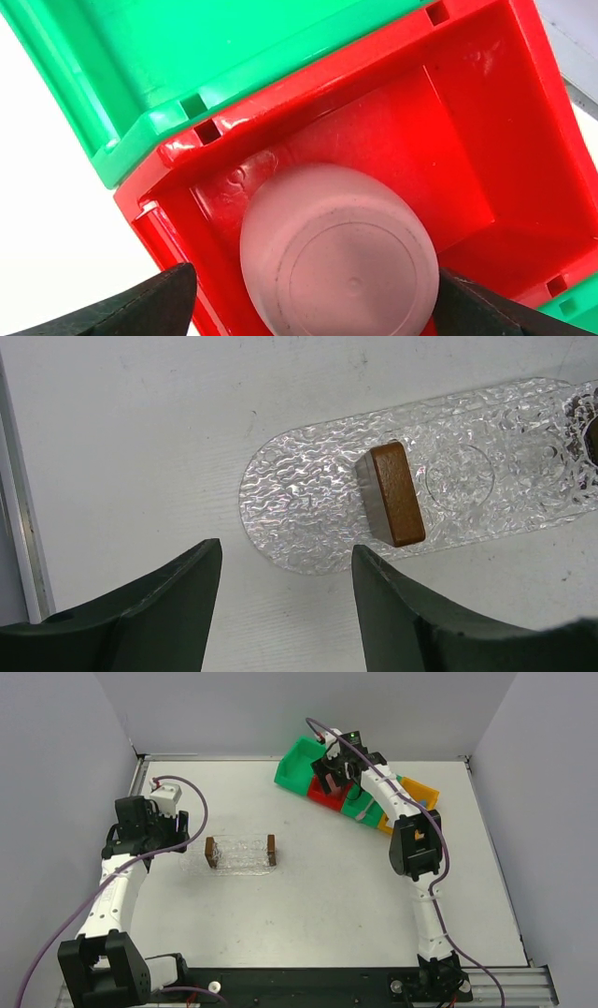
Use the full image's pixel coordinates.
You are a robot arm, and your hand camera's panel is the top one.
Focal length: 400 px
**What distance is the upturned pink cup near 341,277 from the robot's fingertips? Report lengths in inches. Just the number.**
1.6

